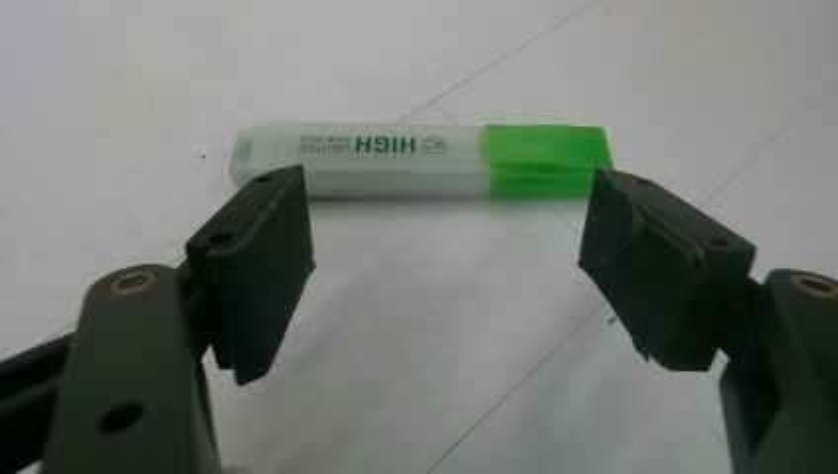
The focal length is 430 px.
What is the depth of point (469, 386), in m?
0.115
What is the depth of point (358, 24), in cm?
18.5
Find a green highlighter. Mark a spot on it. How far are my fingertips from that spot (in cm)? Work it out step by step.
Where the fingertips would meet: at (438, 218), depth ≈ 10.8 cm
Green highlighter: at (421, 160), depth ≈ 13.4 cm
Forward = object depth - fingertip depth = 13.4 - 10.8 = 2.6 cm
Right of the fingertips ≈ -0.4 cm
Down from the fingertips ≈ -1.9 cm
Total distance = √(forward² + right² + down²) = √(2.6² + (-0.4)² + (-1.9)²) = 3.2 cm
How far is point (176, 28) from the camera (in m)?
0.182
